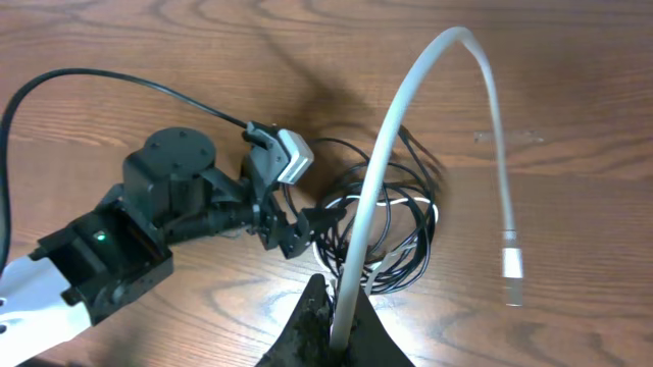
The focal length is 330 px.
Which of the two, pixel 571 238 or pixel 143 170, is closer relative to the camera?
pixel 143 170

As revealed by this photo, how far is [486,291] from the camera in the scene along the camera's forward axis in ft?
1.346

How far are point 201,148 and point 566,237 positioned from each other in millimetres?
424

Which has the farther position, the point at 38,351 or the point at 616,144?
the point at 616,144

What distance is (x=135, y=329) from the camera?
52.9cm

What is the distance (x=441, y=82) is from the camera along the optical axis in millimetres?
449

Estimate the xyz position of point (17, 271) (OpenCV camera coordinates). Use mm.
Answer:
(-226, 67, 243)

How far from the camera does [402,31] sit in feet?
1.540

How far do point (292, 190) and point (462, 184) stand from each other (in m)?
0.234

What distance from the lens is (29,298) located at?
0.234 meters

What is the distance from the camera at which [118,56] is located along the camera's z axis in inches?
23.31

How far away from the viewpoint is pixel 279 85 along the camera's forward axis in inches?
20.01

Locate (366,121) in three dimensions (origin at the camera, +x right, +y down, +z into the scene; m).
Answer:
(0.061, -0.085, 0.469)

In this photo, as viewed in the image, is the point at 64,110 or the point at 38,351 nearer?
the point at 38,351

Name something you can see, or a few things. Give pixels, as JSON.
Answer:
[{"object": "white cable", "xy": [380, 162]}]

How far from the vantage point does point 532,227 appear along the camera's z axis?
40.5cm

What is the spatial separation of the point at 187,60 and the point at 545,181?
0.563m

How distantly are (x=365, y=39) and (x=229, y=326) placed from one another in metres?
0.469
